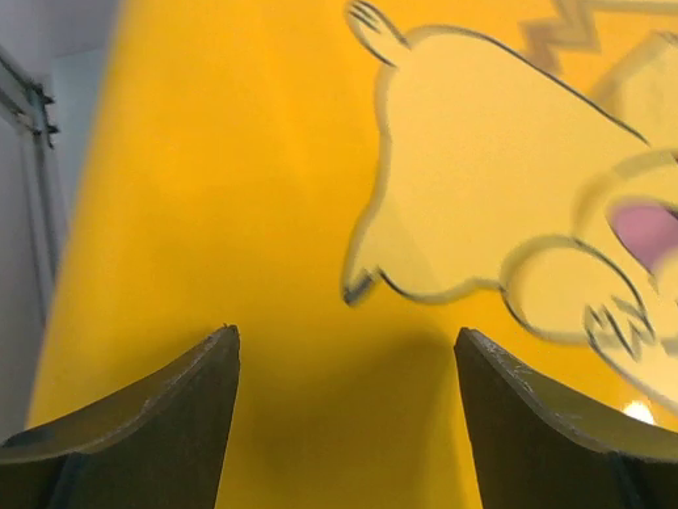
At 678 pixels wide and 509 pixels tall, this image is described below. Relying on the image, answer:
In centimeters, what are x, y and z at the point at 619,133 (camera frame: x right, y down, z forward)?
(9.6, -4.1, 17.2)

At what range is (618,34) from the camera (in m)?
0.182

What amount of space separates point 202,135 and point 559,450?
0.132 metres

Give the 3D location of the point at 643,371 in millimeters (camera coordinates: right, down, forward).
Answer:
(93, 36, 151)

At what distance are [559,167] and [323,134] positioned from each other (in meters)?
0.079

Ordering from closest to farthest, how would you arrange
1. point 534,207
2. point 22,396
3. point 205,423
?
point 205,423
point 534,207
point 22,396

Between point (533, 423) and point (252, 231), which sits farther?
point (252, 231)

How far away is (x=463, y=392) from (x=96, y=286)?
0.105 meters

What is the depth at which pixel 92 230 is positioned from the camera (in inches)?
5.65

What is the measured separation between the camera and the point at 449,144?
169 mm

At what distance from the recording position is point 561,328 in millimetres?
154

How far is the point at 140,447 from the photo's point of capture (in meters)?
0.081

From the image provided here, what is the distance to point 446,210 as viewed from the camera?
16.3cm

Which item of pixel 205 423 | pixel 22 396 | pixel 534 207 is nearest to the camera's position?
pixel 205 423

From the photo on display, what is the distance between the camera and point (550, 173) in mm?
168

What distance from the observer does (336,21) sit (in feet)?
0.579

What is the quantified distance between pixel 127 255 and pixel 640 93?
0.581 feet

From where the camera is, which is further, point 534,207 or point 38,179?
point 38,179

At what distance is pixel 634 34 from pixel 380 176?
0.358 ft

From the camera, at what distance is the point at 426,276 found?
15.7 cm

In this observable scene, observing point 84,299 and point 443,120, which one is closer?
point 84,299

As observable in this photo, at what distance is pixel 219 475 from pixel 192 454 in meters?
0.024

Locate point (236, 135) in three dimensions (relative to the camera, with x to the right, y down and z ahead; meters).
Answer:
(-0.032, -0.037, 0.162)
